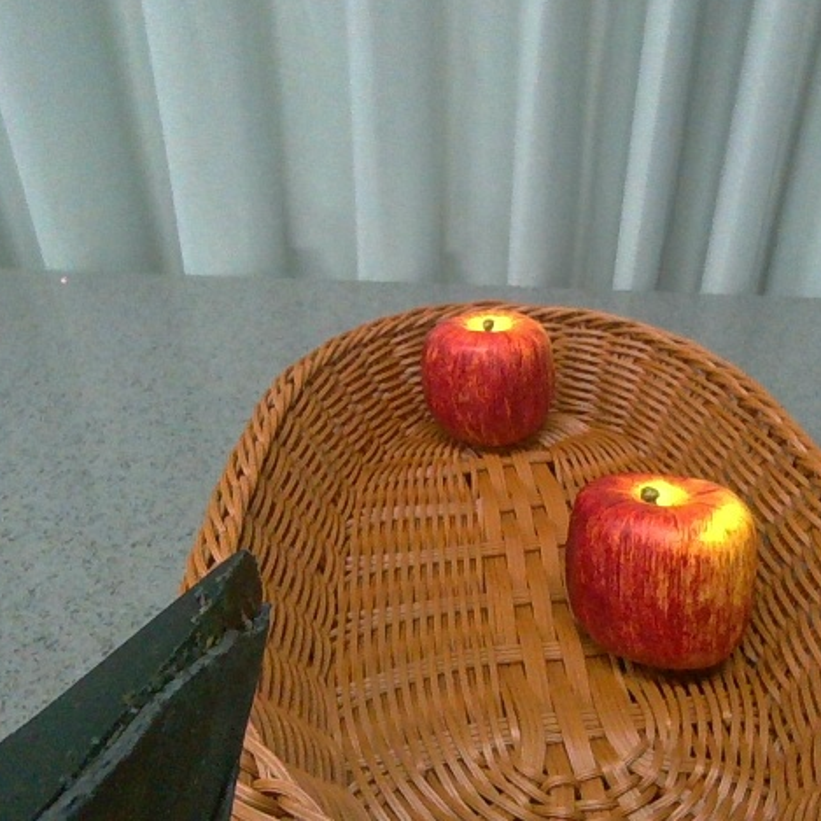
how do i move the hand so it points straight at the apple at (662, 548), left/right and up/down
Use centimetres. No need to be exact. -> right 5 centimeters; down 9 centimeters
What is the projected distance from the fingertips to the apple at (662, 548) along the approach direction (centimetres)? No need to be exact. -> approximately 10 centimeters
